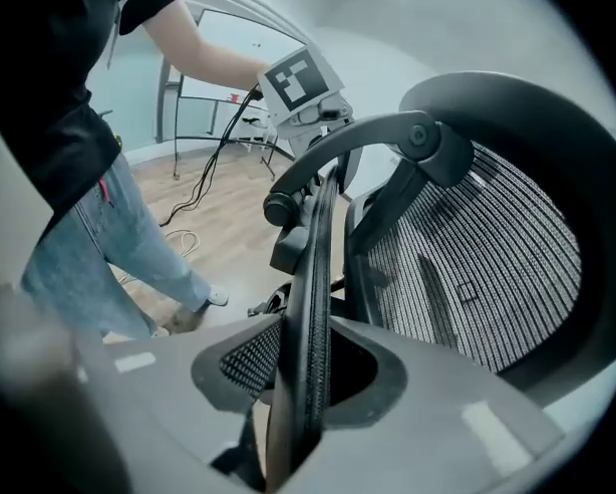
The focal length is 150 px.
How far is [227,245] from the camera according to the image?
117.7 centimetres

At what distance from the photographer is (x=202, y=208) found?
1.28 meters

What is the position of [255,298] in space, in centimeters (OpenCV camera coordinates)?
(-37.5, 37.2, 102.2)

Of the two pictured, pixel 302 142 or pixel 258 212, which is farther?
pixel 258 212

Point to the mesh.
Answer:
(484, 283)

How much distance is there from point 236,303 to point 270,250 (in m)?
0.55

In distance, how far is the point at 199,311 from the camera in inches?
31.18

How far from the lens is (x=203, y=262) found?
0.99m

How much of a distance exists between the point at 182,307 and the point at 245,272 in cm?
50.8

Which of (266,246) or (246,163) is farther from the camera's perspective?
(246,163)

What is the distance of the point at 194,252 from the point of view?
3.292 feet

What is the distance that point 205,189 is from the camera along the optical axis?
143.2cm

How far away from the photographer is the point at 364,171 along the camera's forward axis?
221.0cm

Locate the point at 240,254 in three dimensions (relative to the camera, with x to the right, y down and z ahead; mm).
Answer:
(-557, 64, 1180)

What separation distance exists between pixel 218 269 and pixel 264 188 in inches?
50.74

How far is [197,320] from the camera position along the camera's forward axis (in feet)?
2.49

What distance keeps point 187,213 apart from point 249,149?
1995mm

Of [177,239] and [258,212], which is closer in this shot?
[177,239]
